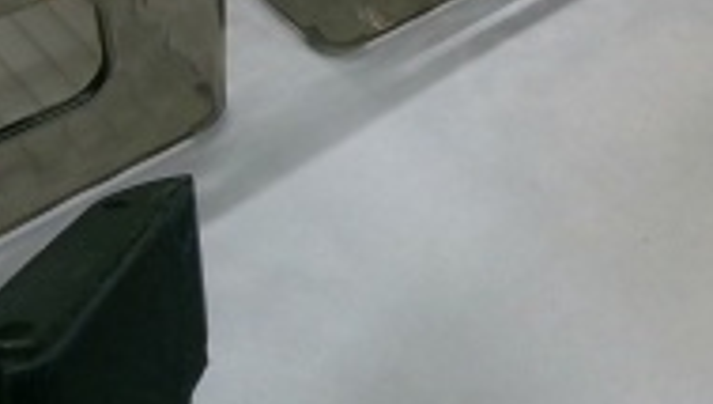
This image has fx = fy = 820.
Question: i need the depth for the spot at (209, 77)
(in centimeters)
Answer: 20

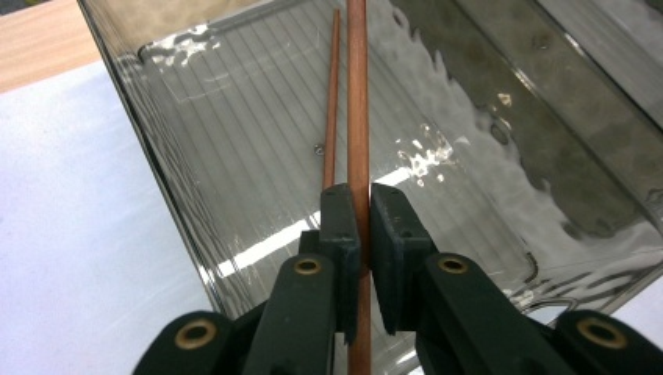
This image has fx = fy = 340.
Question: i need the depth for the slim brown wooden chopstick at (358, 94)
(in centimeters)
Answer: 9

